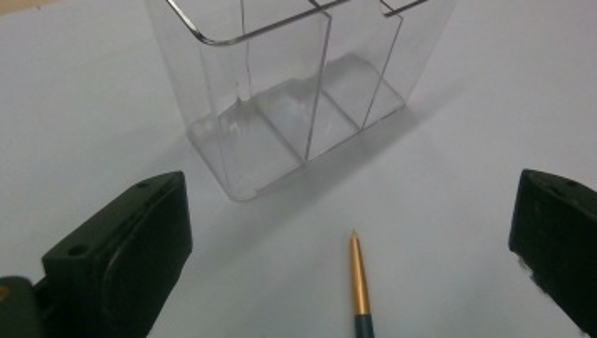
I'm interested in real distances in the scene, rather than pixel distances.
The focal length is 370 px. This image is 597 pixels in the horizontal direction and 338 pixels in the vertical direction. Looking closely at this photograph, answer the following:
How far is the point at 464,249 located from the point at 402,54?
0.340 ft

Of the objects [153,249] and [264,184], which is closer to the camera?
[153,249]

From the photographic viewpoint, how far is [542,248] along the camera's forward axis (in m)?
0.072

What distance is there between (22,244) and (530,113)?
29.8cm

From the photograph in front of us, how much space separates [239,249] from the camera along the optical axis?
17.7 centimetres

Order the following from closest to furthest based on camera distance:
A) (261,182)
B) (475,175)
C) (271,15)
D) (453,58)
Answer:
(271,15), (261,182), (475,175), (453,58)

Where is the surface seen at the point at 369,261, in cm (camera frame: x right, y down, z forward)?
(3.5, 4.5, 17.8)

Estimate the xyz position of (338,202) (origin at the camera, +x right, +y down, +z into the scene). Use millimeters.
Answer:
(22, 18, 193)

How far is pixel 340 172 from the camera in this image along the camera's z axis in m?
0.203

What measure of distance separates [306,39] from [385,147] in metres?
0.110

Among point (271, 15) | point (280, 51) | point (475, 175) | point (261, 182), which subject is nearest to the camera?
point (280, 51)

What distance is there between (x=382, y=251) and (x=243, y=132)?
93 mm

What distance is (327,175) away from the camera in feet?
0.661

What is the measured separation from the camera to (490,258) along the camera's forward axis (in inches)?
7.21

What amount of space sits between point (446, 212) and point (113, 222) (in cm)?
17.1

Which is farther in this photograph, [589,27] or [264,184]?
[589,27]

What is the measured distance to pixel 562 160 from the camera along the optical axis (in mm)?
218

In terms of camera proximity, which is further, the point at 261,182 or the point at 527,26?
the point at 527,26

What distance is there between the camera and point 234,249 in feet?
0.579

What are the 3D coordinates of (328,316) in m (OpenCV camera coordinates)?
(0.014, 0.066, 0.164)

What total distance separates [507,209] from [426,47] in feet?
0.328

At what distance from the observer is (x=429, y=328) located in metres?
0.164

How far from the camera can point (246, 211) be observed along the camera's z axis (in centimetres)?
18.7
